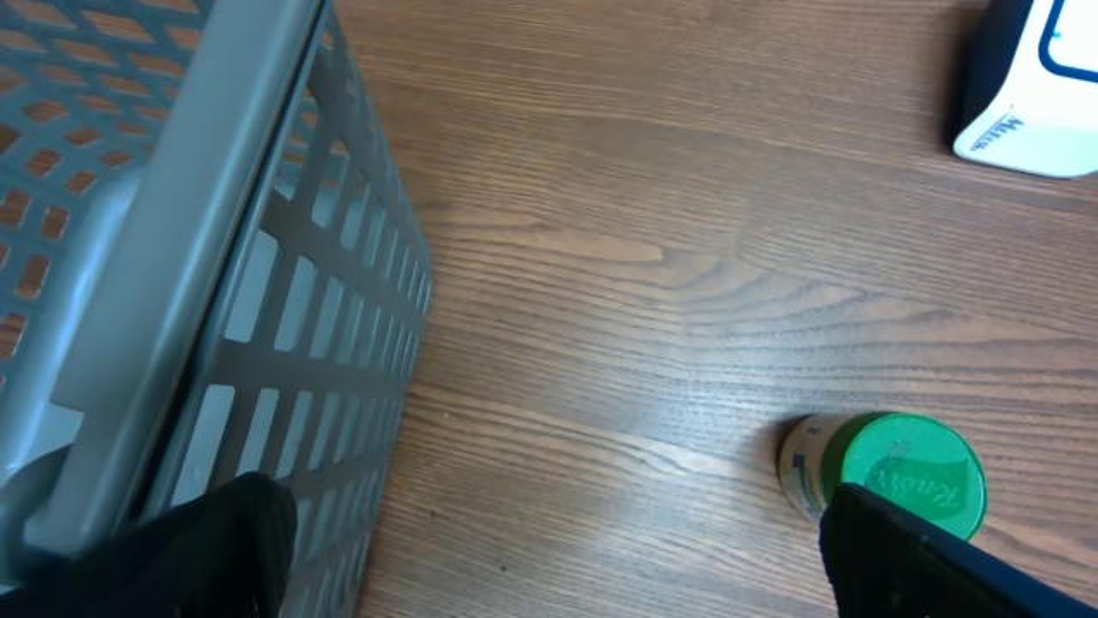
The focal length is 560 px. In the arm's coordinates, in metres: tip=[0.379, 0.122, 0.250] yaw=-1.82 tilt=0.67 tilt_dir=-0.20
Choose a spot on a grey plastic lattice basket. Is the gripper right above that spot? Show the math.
Grey plastic lattice basket: at (215, 272)
Where the gripper would land: (562, 452)
Offset right in the image: about -0.050 m
Offset up in the image: about 0.036 m
Image right, in the arm's axes = (cos(yaw), sin(yaw)) = (cos(-1.82), sin(-1.82)) = (-0.247, -0.969)
Image up, in the arm's axes = (-sin(yaw), cos(yaw)) = (0.969, -0.247)
Move = offset right * image right + offset up * image up = -0.050 * (-0.247, -0.969) + 0.036 * (0.969, -0.247) = (0.047, 0.040) m
New position = tip + move = (0.379, 0.122) + (0.047, 0.040) = (0.426, 0.162) m
Distance to move = sqrt(0.047^2 + 0.040^2) = 0.062 m
Lined up (within 0.02 m)? 0.062 >= 0.02, so no
